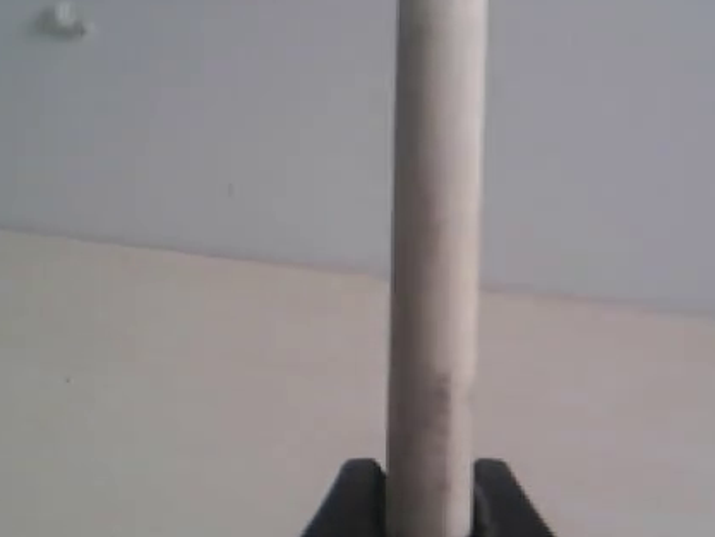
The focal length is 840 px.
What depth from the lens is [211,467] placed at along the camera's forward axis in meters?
0.379

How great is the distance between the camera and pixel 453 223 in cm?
8.9

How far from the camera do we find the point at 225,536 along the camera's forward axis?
1.144ft

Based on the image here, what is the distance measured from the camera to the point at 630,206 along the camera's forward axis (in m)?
0.483

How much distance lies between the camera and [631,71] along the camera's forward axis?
44.0 centimetres

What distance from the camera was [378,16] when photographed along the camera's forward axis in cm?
43.8

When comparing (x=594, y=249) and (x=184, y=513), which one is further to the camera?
(x=594, y=249)

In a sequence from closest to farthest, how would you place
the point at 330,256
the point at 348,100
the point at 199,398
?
the point at 199,398 → the point at 348,100 → the point at 330,256

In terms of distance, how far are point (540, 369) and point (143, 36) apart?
0.276 metres

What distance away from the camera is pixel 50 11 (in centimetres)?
45.4

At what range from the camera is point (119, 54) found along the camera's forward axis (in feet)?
1.516

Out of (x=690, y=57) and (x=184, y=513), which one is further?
(x=690, y=57)

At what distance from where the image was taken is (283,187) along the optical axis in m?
0.495

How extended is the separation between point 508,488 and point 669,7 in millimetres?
379

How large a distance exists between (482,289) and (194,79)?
209 millimetres

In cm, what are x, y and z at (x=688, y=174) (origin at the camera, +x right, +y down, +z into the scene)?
(18.7, -5.3, 46.7)

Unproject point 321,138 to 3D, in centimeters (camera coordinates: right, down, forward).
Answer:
(-2.0, -7.3, 47.6)

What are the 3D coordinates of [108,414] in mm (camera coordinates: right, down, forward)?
(-114, 68, 401)

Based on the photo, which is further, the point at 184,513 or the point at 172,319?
the point at 172,319

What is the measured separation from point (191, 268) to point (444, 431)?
435 mm

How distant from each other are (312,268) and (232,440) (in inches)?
6.07

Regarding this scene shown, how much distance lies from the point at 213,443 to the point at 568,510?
0.540 feet

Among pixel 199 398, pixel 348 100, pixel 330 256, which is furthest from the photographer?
pixel 330 256
